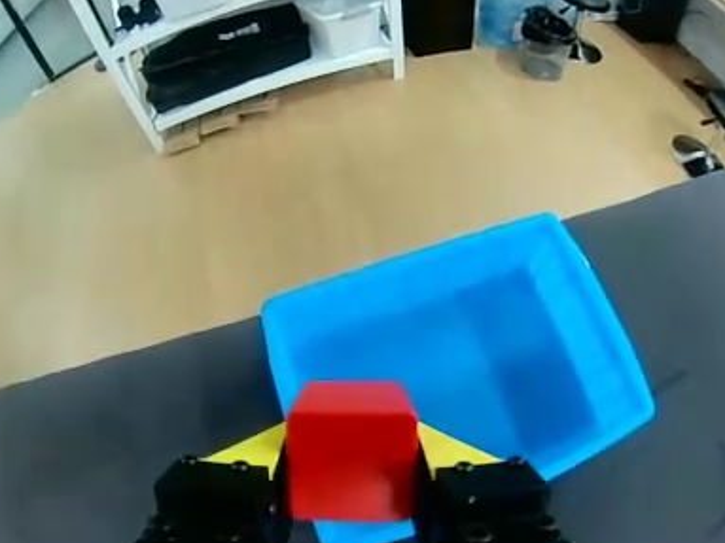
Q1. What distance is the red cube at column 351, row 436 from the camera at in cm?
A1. That's 9.3 cm.

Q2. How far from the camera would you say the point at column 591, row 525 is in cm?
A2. Depth: 22.2 cm.

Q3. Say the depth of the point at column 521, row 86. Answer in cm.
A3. Its depth is about 157.6 cm.

